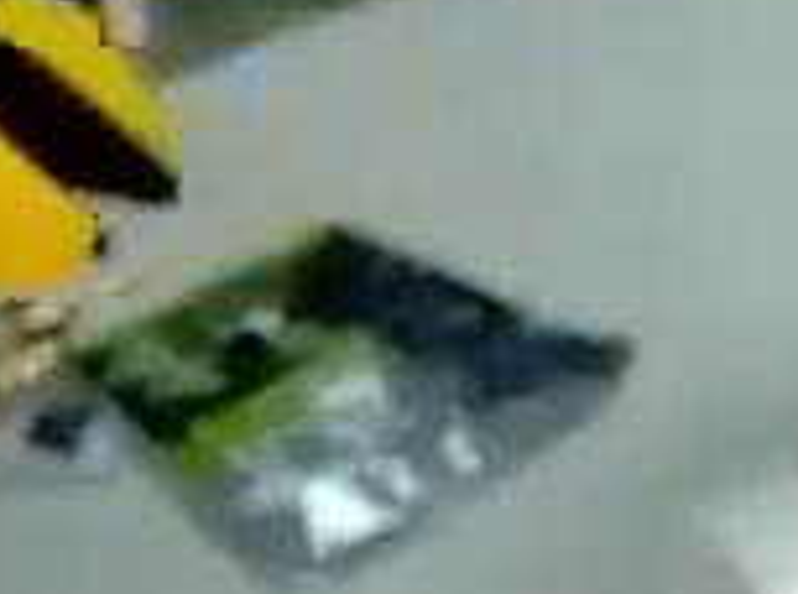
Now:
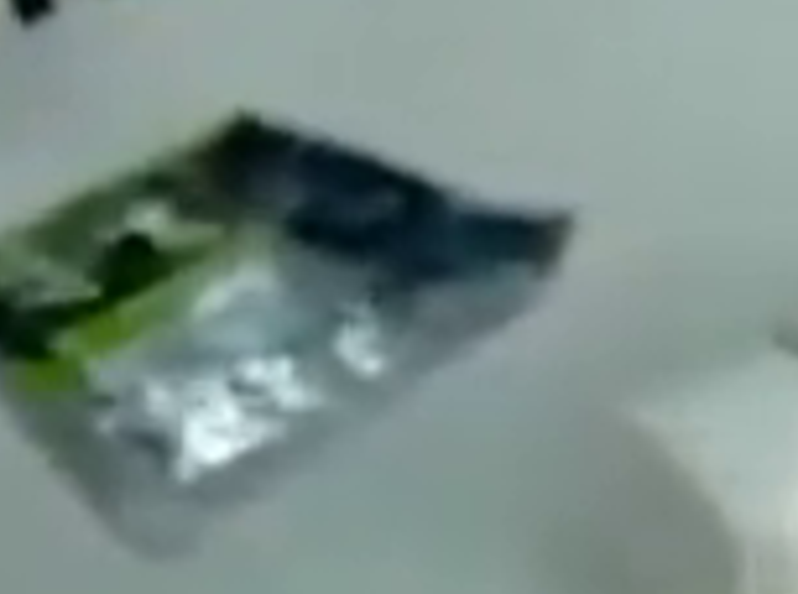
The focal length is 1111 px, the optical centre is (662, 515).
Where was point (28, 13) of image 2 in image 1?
hidden
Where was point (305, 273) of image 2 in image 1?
[407, 381]
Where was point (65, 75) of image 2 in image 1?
hidden
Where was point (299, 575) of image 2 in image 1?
out of view
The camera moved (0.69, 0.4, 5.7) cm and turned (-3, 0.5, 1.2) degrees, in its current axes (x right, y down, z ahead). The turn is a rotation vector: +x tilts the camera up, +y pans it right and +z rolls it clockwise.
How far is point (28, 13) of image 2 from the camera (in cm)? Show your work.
In image 1: hidden, so can't triangulate
Estimated depth ~ 62.8 cm
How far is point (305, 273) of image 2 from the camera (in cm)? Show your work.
In image 1: (407, 381)
Lens distortion: too large to triangulate
Estimated depth ~ 24.2 cm
